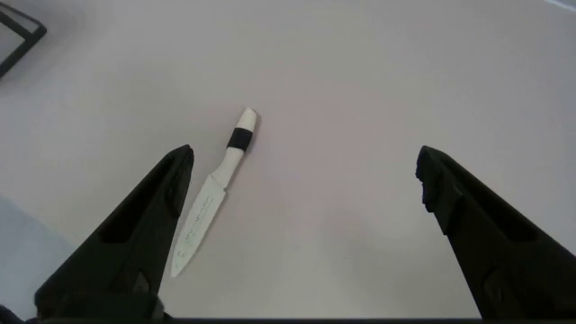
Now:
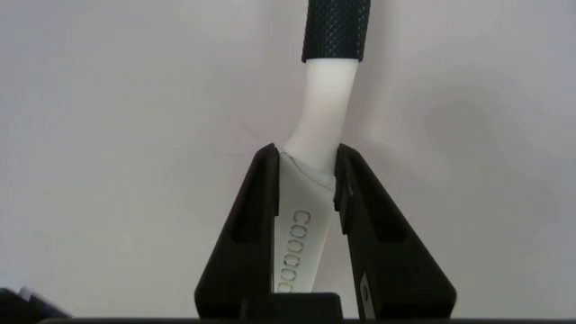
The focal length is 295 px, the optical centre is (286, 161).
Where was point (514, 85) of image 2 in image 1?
[305, 123]
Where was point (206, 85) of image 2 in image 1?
[165, 128]
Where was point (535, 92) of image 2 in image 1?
[313, 125]
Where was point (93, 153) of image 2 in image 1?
[105, 161]
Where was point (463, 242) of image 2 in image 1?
[290, 197]
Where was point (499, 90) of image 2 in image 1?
[299, 125]
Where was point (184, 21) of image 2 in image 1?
[157, 102]
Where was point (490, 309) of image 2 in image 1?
[307, 233]
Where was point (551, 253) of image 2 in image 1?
[334, 200]
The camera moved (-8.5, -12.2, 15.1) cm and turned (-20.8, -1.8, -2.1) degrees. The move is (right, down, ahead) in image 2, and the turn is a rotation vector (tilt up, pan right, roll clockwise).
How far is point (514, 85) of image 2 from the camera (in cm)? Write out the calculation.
Same point in image 1: (305, 123)
Lens distortion: small
With the camera's turn undone = (305, 123) rotated by (20.8, 1.8, 2.1) degrees = (321, 4)
Disparity in x = 321 - 514 = -193 px
Pixels from centre = 321 - 286 = 35 px
Depth = (focal length × move right - pixels from centre × move ahead) / disparity = (295 × (-8.5) - 35 × 15.1) / (-193) = (-2507.5 - 528.5) / (-193) = -3036 / (-193) = 15.7 cm
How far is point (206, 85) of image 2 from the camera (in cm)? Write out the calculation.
Same point in image 1: (165, 128)
Lens distortion: small
With the camera's turn undone = (165, 128) rotated by (20.8, 1.8, 2.1) degrees = (166, 6)
Disparity in y = 6 - 85 = -79 px
Pixels from centre = 6 - 161 = -155 px
Depth = (focal length × move down - pixels from centre × move ahead) / disparity = (295 × (-12.2) - (-155) × 15.1) / (-79) = (-3599 - (-2340.5)) / (-79) = -1258.5 / (-79) = 15.9 cm
